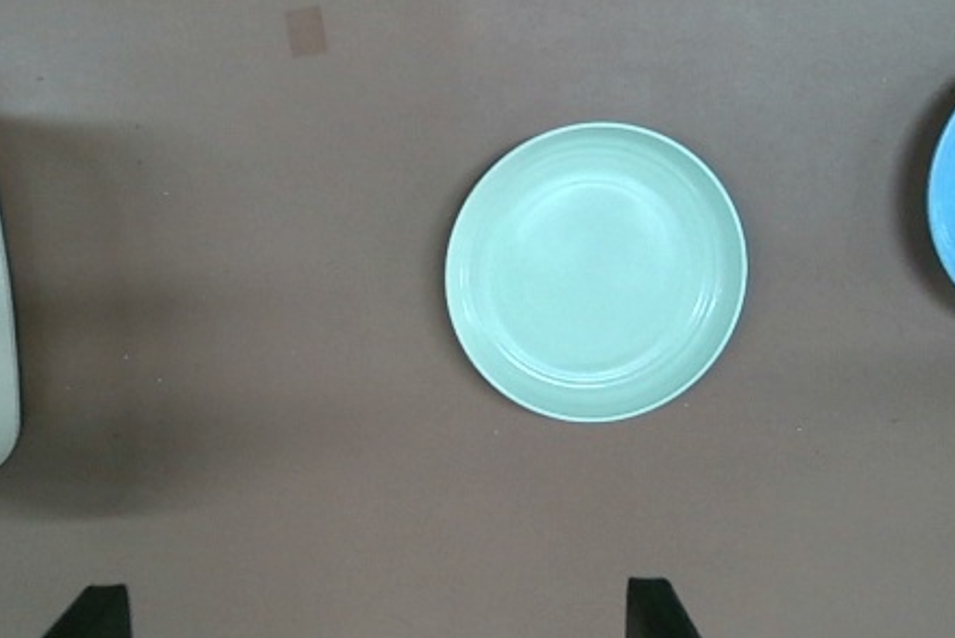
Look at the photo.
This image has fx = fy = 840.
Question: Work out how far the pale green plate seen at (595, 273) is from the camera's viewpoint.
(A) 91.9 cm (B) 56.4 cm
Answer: (B)

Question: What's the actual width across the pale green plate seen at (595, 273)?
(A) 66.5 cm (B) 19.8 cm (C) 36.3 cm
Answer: (B)

